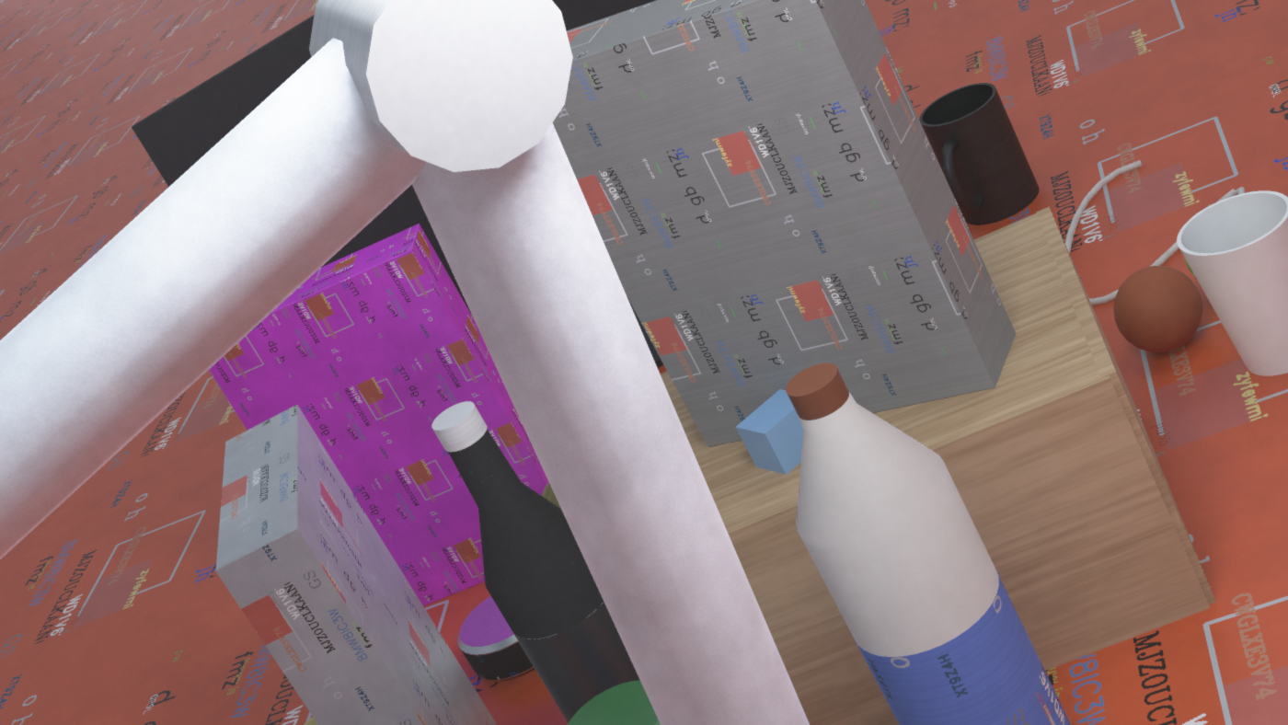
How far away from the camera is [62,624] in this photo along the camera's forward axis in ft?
7.094

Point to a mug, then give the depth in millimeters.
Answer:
(980, 154), 1932 millimeters

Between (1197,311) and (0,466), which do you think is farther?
(1197,311)

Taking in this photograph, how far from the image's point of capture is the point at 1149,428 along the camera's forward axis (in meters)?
1.558

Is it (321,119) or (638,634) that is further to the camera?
(638,634)

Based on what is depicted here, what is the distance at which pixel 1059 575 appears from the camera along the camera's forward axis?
52.93 inches

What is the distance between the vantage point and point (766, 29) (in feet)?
4.094

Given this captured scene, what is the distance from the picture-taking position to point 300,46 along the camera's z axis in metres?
1.905

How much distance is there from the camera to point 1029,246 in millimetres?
1477

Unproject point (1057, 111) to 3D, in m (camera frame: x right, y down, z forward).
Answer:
(0.401, -0.243, 2.109)

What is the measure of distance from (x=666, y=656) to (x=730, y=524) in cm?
37.6

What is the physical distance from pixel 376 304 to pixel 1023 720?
70.3 cm

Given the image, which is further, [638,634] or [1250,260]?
[1250,260]

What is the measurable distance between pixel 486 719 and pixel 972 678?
0.512m

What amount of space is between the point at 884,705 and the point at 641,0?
86.3 centimetres

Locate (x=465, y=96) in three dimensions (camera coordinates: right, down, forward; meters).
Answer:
(-0.070, -0.104, 0.849)

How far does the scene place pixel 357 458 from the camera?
1775 millimetres

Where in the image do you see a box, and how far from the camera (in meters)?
[776, 206], 1.314 meters

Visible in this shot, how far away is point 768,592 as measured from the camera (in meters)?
1.353
